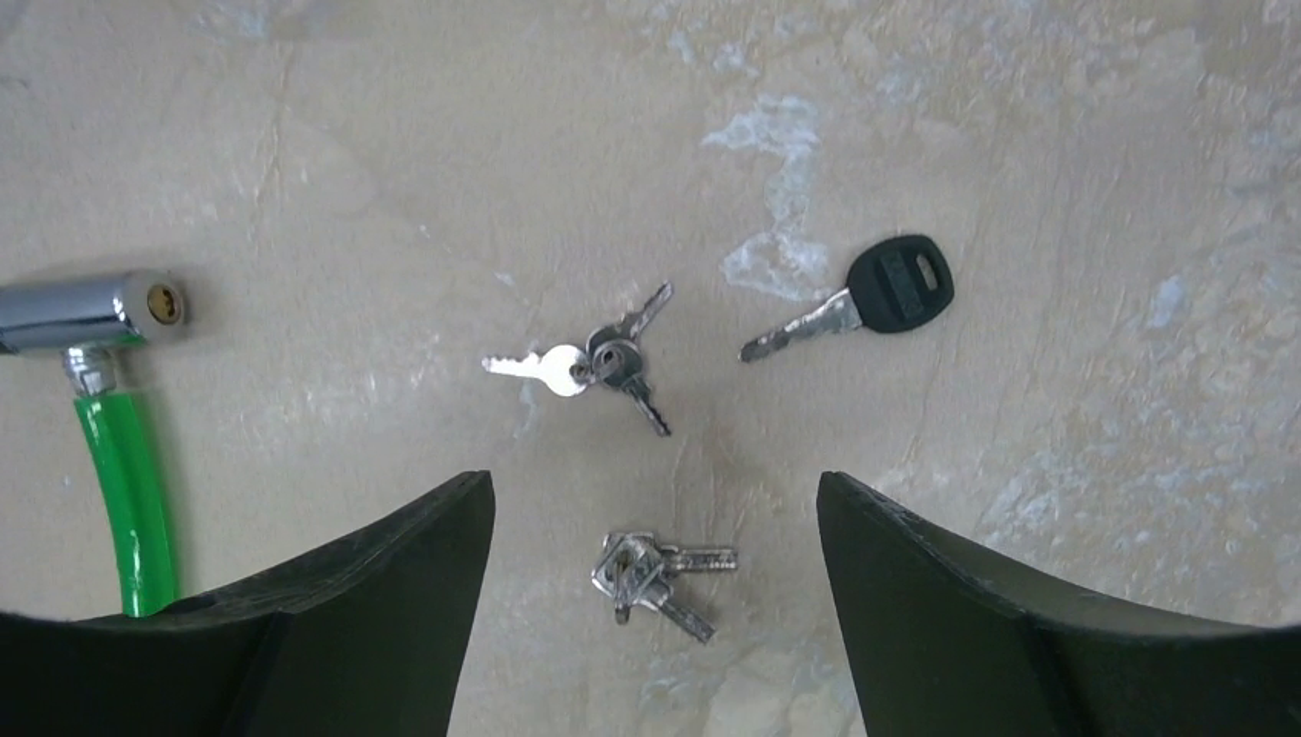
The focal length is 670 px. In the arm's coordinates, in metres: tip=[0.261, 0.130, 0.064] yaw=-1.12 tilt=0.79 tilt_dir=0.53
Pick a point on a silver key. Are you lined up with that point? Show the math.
Silver key: at (562, 369)
Where the gripper would land, going straight down: (668, 460)
Error right in the picture ~ -0.031 m
Error up in the picture ~ 0.027 m
Picture right, in the arm's axes = (cos(yaw), sin(yaw)) = (cos(-1.12), sin(-1.12)) = (0.436, -0.900)
Picture up, in the arm's axes = (-sin(yaw), cos(yaw)) = (0.900, 0.436)
Move = error right * picture right + error up * picture up = -0.031 * (0.436, -0.900) + 0.027 * (0.900, 0.436) = (0.011, 0.040) m
Goal = tip + move = (0.261, 0.130) + (0.011, 0.040) = (0.272, 0.170) m
Length of the move = sqrt(0.011**2 + 0.040**2) = 0.041 m
Lined up (within 0.02 m)? 0.041 >= 0.02, so no
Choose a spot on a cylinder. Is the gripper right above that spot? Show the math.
Cylinder: at (115, 310)
Where the gripper would land, going straight down: (668, 460)
Error right in the picture ~ -0.148 m
Error up in the picture ~ 0.043 m
Picture right, in the arm's axes = (cos(yaw), sin(yaw)) = (cos(-1.12), sin(-1.12)) = (0.436, -0.900)
Picture up, in the arm's axes = (-sin(yaw), cos(yaw)) = (0.900, 0.436)
Move = error right * picture right + error up * picture up = -0.148 * (0.436, -0.900) + 0.043 * (0.900, 0.436) = (-0.026, 0.152) m
Goal = tip + move = (0.261, 0.130) + (-0.026, 0.152) = (0.235, 0.282) m
Length of the move = sqrt((-0.026)**2 + 0.152**2) = 0.154 m
Lined up (within 0.02 m)? 0.154 >= 0.02, so no
